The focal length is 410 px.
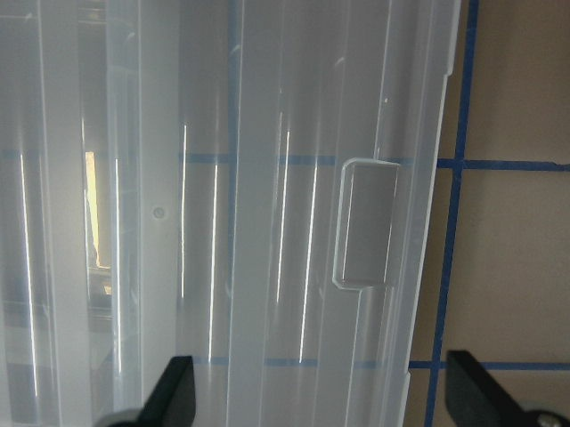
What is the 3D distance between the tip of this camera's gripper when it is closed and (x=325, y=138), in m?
0.311

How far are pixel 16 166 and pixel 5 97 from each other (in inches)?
2.77

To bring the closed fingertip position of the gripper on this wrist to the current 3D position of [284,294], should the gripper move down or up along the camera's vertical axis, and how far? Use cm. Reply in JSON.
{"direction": "down", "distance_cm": 3.6}

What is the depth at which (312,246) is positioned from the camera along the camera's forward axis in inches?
18.22

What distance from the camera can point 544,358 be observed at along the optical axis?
0.494 metres

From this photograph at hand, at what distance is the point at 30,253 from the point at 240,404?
0.297 metres

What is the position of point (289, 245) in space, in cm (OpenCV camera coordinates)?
(0.2, 3.6, 46.2)

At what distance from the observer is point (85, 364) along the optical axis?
48.2 cm

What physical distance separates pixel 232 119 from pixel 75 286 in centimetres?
25.4

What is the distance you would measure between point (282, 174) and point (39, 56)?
271 millimetres

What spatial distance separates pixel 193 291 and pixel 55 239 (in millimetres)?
158

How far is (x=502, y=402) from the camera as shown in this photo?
111mm

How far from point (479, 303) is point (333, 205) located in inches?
8.15

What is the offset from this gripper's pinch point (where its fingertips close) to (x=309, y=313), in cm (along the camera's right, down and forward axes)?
(1.4, 5.8, 32.0)

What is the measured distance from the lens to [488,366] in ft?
1.627

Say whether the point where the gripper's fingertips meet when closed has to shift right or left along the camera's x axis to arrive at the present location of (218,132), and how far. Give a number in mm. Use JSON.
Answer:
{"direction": "left", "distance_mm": 83}

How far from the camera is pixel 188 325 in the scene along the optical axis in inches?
18.94

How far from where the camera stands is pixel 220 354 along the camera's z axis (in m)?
0.490

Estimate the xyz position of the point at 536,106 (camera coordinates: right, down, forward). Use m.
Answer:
(0.262, -0.113, 0.433)

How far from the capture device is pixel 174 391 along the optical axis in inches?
4.80

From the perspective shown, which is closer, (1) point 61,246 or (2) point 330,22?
(2) point 330,22

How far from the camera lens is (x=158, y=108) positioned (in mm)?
429

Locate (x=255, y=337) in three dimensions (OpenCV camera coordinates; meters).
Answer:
(-0.037, 0.146, 0.486)

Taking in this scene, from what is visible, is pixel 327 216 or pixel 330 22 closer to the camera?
pixel 330 22

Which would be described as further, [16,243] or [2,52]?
[16,243]
